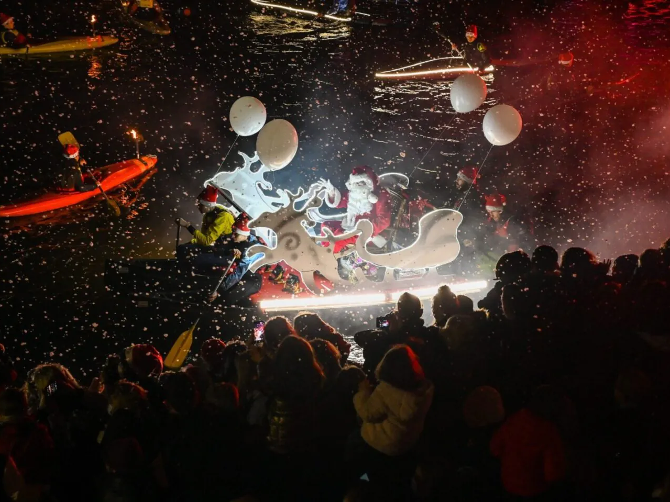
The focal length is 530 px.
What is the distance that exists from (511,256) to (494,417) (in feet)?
4.35

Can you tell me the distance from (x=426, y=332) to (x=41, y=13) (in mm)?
16400

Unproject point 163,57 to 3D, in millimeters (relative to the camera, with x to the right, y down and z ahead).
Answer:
(-4783, -5393, 14718)

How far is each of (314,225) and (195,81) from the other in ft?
30.1

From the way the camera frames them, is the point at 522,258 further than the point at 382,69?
No

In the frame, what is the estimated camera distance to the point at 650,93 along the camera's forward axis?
13.9m

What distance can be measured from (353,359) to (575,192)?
25.1 ft

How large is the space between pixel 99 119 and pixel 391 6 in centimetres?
1086

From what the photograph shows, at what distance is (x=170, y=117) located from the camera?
42.3ft

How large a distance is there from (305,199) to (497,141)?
8.52 feet

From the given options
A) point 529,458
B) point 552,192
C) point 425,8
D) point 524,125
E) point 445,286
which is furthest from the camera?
point 425,8

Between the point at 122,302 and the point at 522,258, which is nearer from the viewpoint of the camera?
the point at 522,258

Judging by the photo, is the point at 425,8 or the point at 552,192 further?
the point at 425,8

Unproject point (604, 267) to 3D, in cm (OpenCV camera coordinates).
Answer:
(190, 11, 380)

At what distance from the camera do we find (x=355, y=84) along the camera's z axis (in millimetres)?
14773

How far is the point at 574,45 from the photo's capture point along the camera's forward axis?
16251 millimetres

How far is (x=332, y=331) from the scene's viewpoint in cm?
343

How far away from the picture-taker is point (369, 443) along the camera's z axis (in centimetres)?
258

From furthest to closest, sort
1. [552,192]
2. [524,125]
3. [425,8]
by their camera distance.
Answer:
[425,8] > [524,125] > [552,192]

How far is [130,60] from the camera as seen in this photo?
14312 millimetres

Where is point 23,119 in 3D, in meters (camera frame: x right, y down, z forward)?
(-6.94, -2.94, 11.67)

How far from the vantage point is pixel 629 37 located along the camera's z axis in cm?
1612

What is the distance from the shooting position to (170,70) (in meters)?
14.4
